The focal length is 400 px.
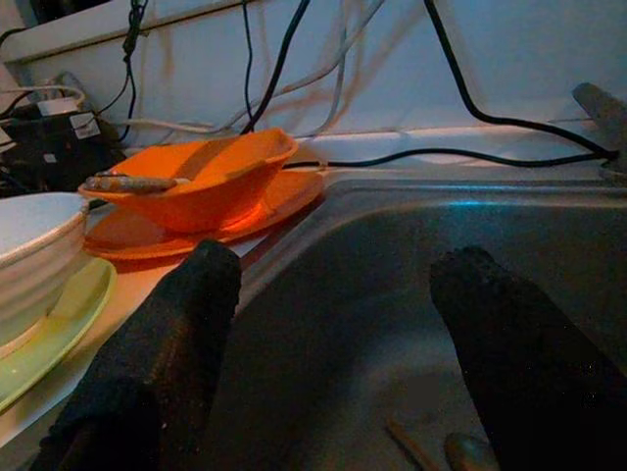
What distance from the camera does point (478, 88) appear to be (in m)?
0.378

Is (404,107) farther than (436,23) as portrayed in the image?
Yes

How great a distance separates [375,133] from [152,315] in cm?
40.9

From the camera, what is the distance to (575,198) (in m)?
0.303

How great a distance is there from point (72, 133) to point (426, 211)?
0.528 m

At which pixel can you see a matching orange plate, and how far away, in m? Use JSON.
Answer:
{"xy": [196, 221], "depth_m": 0.322}

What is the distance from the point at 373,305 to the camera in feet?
1.164

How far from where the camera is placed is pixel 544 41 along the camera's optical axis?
337 millimetres

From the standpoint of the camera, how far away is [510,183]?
338 millimetres

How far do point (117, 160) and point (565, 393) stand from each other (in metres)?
0.681

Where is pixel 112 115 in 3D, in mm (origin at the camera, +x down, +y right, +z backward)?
(-181, -327, -642)

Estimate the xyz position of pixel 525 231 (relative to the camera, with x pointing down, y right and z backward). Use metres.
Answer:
(0.005, 0.177, -0.316)

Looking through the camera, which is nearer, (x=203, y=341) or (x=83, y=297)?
(x=203, y=341)

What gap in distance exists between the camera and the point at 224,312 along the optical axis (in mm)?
88

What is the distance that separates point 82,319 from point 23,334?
0.032 m

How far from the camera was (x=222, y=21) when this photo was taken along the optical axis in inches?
18.36

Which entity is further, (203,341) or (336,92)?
(336,92)

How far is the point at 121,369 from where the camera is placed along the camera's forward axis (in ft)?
0.192
